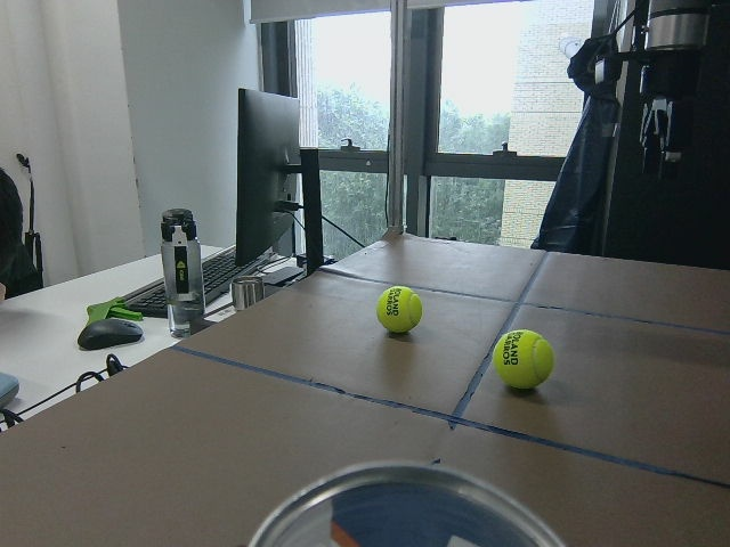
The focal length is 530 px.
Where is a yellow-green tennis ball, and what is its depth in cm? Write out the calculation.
Pixel: (522, 358)
Endpoints: (493, 358), (553, 358)
Size in the image = 553 - 493 = 60 px
Actual size ~ 6.8 cm
Distance from the camera = focal length * actual size / size in the image = 530 * 6.8 / 60 = 60.1 cm
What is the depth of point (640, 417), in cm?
56.9
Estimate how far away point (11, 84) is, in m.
2.413
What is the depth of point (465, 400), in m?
0.604
